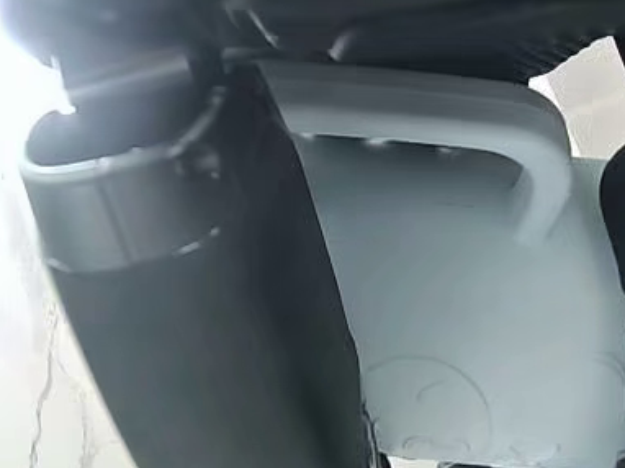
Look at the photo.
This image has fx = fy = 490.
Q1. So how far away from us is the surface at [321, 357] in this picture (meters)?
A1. approximately 0.072 meters

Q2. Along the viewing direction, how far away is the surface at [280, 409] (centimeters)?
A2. approximately 6.8 centimeters

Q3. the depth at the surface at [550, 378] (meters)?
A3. approximately 0.087 meters

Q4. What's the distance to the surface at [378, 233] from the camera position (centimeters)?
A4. approximately 8.6 centimeters

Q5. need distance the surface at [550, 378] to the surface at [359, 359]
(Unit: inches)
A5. approximately 1.4 inches

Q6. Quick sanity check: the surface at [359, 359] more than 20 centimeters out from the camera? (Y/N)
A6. N

